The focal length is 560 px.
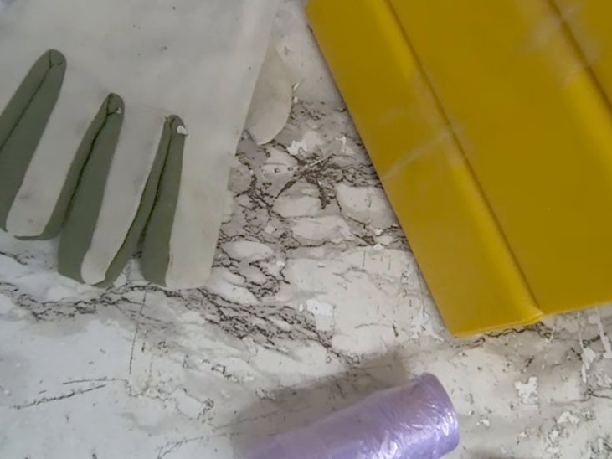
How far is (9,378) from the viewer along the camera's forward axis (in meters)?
0.252

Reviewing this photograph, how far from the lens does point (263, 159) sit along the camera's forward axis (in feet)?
1.035

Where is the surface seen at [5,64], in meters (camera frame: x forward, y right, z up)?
(0.277, -0.155, 0.080)

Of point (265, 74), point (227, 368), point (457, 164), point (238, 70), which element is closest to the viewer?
point (457, 164)

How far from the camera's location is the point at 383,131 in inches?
11.99

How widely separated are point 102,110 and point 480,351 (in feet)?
0.783

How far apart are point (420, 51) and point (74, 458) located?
9.14 inches

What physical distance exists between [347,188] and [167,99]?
0.368ft

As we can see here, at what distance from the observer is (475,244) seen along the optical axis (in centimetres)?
26.6

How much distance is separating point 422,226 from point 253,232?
8.9cm

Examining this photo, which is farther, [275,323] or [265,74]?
[265,74]

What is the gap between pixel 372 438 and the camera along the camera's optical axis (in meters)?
0.262

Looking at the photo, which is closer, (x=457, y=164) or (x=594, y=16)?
(x=594, y=16)

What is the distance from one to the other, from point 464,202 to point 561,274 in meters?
0.052

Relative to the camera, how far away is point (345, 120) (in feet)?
1.108

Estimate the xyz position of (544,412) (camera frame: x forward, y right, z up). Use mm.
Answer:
(328, 131, -93)

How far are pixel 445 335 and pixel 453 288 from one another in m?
0.038

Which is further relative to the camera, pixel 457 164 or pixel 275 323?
pixel 275 323

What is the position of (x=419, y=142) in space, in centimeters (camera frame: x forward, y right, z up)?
(28.0, 5.5, 4.1)

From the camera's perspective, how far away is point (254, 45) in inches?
12.20

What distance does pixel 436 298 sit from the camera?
0.312 m

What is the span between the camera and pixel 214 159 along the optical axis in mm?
296

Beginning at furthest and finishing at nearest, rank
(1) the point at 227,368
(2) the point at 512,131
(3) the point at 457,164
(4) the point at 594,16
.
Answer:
(1) the point at 227,368
(3) the point at 457,164
(2) the point at 512,131
(4) the point at 594,16
